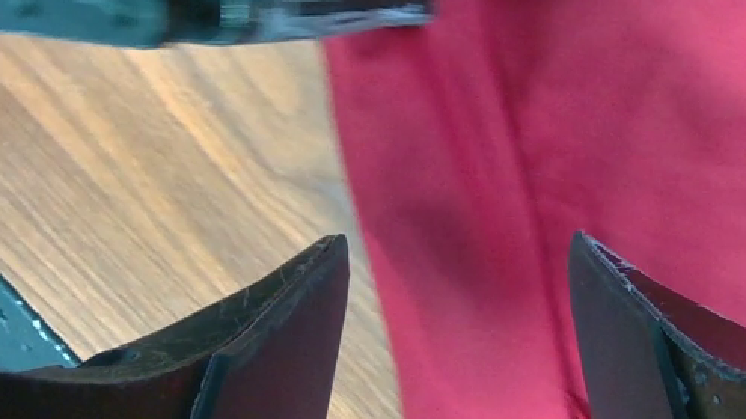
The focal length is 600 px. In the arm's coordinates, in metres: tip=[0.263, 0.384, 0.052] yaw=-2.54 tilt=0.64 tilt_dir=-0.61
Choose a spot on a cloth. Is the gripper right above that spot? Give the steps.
Cloth: at (671, 62)
Spot straight below the gripper: (487, 201)
Offset right in the image ≈ 0.050 m
Offset up in the image ≈ 0.045 m
Image right, in the arm's axes = (cos(yaw), sin(yaw)) = (cos(-2.54), sin(-2.54)) = (-0.824, -0.566)
Image up, in the arm's axes = (-sin(yaw), cos(yaw)) = (0.566, -0.824)
Move = offset right × image right + offset up × image up = 0.050 × (-0.824, -0.566) + 0.045 × (0.566, -0.824) = (-0.016, -0.065) m
Goal = tip + move = (0.263, 0.384) + (-0.016, -0.065) = (0.247, 0.319) m
Length of the move = √((-0.016)² + (-0.065)²) = 0.067 m
Lined up (within 0.02 m)? 0.067 ≥ 0.02, so no
